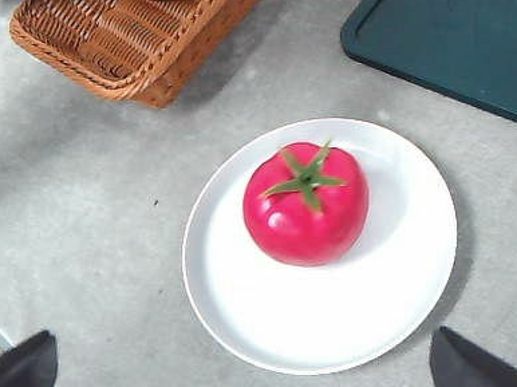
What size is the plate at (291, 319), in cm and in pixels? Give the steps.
True span: about 18.5 cm
Edges: (221, 344), (417, 148)
Span in the image = sqrt((417 - 221)^2 + (344 - 148)^2) = 277 px
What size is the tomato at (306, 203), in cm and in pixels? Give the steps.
True span: about 7.7 cm
Edges: (245, 188), (365, 218)
Span in the image = sqrt((365 - 245)^2 + (218 - 188)^2) = 124 px
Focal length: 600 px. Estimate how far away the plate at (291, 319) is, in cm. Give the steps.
Depth = focal length * true span / span in the image = 600 * 18.5 / 277 = 40.1 cm
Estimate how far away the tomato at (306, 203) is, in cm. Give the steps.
Depth = focal length * true span / span in the image = 600 * 7.7 / 124 = 37.3 cm
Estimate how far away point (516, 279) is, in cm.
36.2
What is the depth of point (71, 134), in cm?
55.4
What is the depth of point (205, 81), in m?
0.525
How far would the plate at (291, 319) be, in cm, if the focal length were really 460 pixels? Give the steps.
Depth = focal length * true span / span in the image = 460 * 18.5 / 277 = 30.7 cm
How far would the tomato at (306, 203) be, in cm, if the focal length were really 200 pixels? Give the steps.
Depth = focal length * true span / span in the image = 200 * 7.7 / 124 = 12.4 cm
